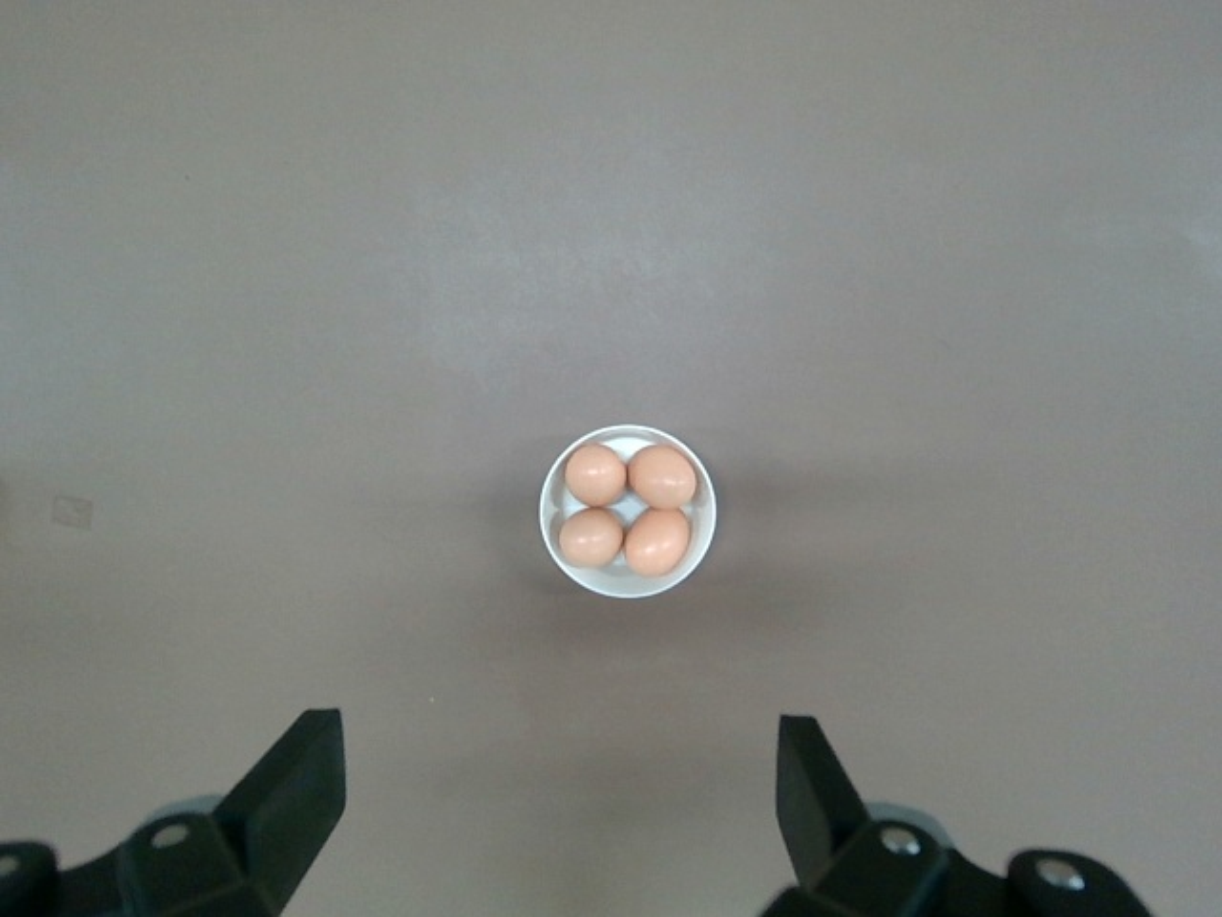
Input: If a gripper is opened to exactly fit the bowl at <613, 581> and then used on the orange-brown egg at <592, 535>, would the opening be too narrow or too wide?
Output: too wide
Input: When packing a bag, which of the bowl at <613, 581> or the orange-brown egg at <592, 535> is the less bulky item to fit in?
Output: the orange-brown egg
